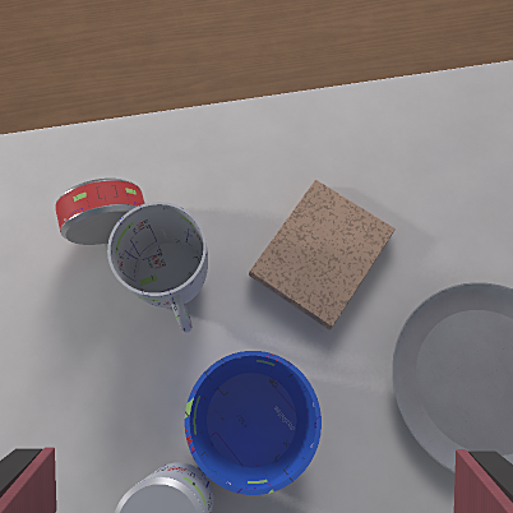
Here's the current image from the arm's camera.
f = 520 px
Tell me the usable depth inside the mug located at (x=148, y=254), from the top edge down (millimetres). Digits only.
89
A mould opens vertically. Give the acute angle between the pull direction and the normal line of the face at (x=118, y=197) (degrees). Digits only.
33
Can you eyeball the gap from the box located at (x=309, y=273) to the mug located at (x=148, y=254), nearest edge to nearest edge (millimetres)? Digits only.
43
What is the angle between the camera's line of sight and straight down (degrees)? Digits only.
17
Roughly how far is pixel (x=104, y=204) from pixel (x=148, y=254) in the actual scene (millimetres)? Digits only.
86
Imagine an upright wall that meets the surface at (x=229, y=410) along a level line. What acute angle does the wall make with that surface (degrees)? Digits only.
90
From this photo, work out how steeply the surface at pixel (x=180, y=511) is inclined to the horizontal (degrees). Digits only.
0
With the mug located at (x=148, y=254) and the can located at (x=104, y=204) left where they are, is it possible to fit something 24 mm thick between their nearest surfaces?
No
